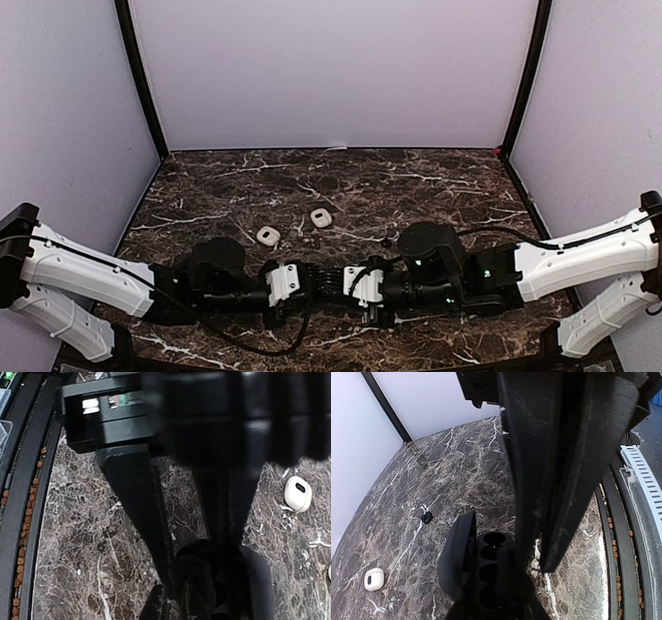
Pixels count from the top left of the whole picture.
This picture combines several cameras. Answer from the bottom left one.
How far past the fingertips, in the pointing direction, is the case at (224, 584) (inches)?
0.5 inches
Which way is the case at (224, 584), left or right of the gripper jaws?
right
